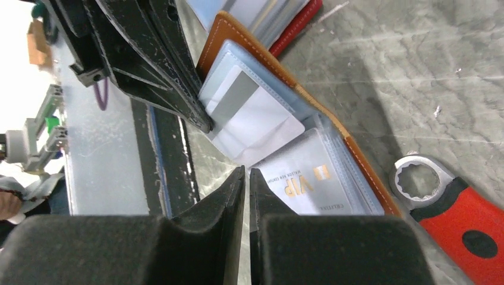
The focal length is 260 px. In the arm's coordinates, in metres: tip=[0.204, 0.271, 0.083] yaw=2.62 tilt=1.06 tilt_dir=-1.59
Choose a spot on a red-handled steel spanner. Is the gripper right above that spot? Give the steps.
Red-handled steel spanner: pixel (459, 218)
Where the gripper would land: (272, 170)
Error right in the picture: about 0.094 m
Error up in the picture: about -0.021 m
Picture right, in the arm's axes = (cos(yaw), sin(yaw)) = (cos(2.62), sin(2.62)) = (-0.867, 0.498)
Picture up, in the arm's axes = (-sin(yaw), cos(yaw)) = (-0.498, -0.867)
Move = error right * picture right + error up * picture up = 0.094 * (-0.867, 0.498) + (-0.021) * (-0.498, -0.867) = (-0.071, 0.065) m
Target = tip + move = (0.204, 0.271) + (-0.071, 0.065) = (0.133, 0.336) m
Length of the move = sqrt((-0.071)^2 + 0.065^2) = 0.096 m
Lined up (within 0.02 m)? 0.096 >= 0.02, so no
